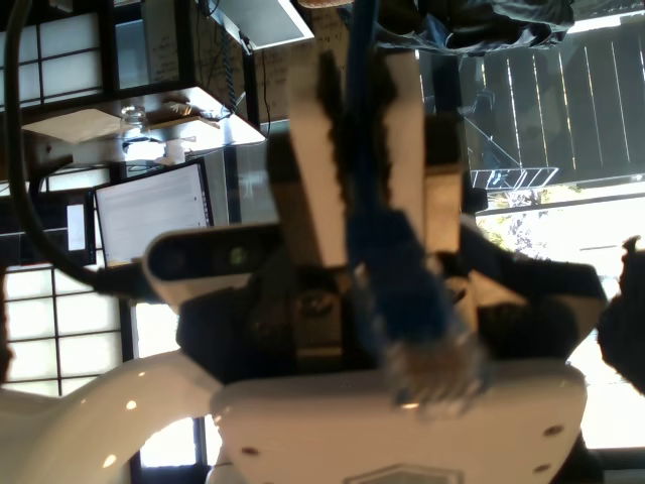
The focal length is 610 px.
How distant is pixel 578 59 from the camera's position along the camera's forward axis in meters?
3.272

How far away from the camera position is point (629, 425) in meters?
2.404

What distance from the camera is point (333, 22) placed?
2.192 m

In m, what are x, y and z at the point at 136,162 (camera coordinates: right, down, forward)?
(-0.657, -0.298, 2.208)

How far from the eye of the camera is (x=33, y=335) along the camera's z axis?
2.410 metres

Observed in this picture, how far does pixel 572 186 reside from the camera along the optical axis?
10.748ft

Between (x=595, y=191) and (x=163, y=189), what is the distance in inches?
90.43

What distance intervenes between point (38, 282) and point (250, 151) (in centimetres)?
100.0

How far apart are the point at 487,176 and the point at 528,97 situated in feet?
1.768

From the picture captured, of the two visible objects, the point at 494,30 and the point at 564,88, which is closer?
the point at 494,30

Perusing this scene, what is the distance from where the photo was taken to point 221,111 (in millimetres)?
1816

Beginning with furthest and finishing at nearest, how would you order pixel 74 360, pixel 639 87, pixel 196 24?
pixel 639 87 → pixel 74 360 → pixel 196 24

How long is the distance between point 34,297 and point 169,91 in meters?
1.241

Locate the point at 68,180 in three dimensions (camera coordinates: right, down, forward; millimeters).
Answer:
(-963, -248, 2363)

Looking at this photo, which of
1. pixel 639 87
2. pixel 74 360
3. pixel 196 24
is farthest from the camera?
pixel 639 87

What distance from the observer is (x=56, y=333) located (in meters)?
2.406

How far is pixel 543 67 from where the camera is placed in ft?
10.697

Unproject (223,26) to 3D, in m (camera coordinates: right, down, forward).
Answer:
(-0.286, -0.648, 1.826)

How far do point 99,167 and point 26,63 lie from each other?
584 mm

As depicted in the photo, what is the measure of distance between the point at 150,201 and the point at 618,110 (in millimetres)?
2491

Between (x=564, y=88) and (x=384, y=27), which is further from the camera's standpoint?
(x=564, y=88)

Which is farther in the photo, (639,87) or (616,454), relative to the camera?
(639,87)

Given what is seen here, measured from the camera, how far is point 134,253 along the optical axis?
2.165m
